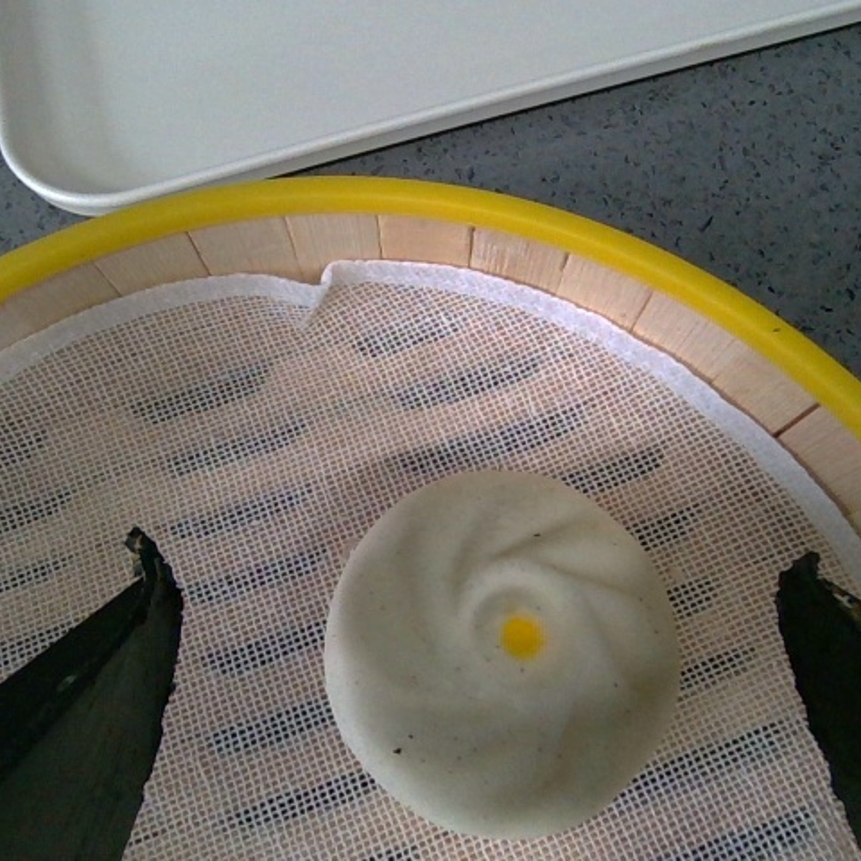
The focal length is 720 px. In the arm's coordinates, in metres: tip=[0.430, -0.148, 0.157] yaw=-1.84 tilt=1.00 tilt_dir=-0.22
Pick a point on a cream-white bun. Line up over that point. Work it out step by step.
Cream-white bun: pixel (501, 659)
Spot straight below the gripper: (472, 594)
Offset right in the image ≈ 0.003 m
Offset up in the image ≈ -0.008 m
Image right, in the arm's axes = (cos(yaw), sin(yaw)) = (cos(-1.84), sin(-1.84)) = (-0.266, -0.964)
Image up, in the arm's axes = (-sin(yaw), cos(yaw)) = (0.964, -0.266)
Move = offset right × image right + offset up × image up = 0.003 × (-0.266, -0.964) + (-0.008) × (0.964, -0.266) = (-0.009, -0.001) m
Target = tip + move = (0.430, -0.148) + (-0.009, -0.001) = (0.421, -0.149) m
Length of the move = √((-0.009)² + (-0.001)²) = 0.009 m
Lined up before the move (within 0.02 m)? 0.009 < 0.02, so yes
